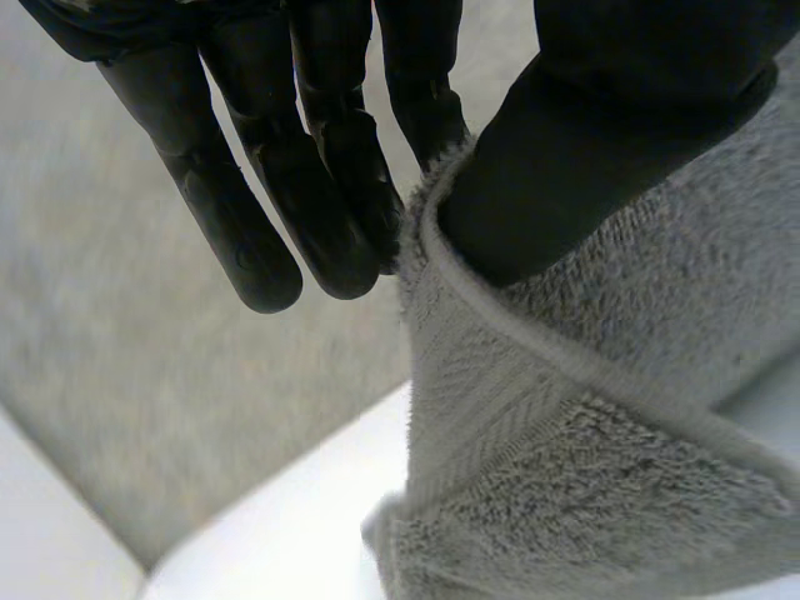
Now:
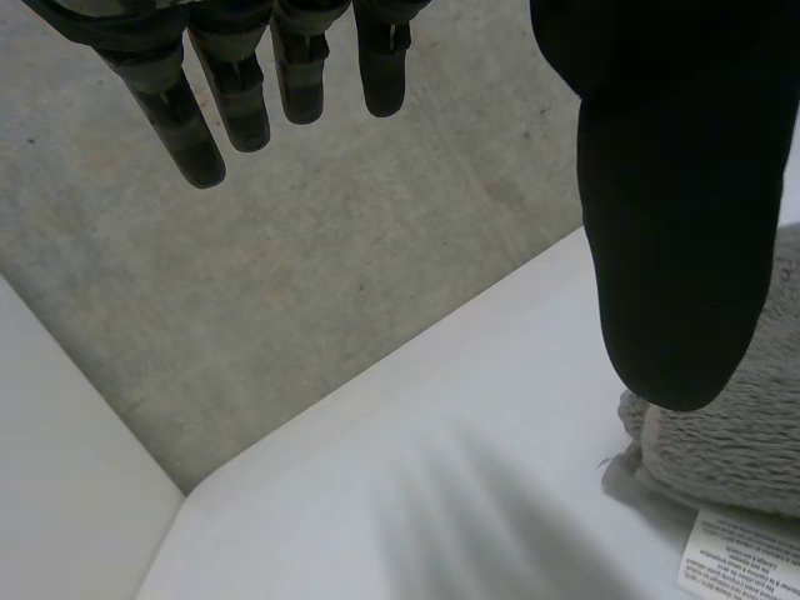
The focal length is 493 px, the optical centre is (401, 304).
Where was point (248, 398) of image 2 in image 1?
[216, 465]
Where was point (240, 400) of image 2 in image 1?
[208, 468]
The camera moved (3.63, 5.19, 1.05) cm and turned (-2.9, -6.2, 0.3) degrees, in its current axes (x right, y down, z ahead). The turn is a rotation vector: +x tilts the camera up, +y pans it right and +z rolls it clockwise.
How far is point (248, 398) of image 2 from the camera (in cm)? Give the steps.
Same point in image 1: (216, 465)
Lens distortion: small
With the camera's turn undone = (216, 465) rotated by (2.9, 6.2, -0.3) degrees = (278, 434)
Disparity in y = 434 - 398 = 36 px
Pixels from centre = 434 - 304 = 130 px
Depth = (focal length * move down - pixels from centre * move ahead) / disparity = (493 * 5.19 - 130 * 1.05) / 36 = (2558.67 - 136.5) / 36 = 2422.17 / 36 = 67.3 cm
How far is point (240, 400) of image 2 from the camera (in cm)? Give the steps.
Same point in image 1: (208, 468)
Lens distortion: small
With the camera's turn undone = (208, 468) rotated by (2.9, 6.2, -0.3) degrees = (270, 436)
Disparity in y = 436 - 400 = 36 px
Pixels from centre = 436 - 304 = 132 px
Depth = (focal length * move down - pixels from centre * move ahead) / disparity = (493 * 5.19 - 132 * 1.05) / 36 = (2558.67 - 138.6) / 36 = 2420.07 / 36 = 67.2 cm
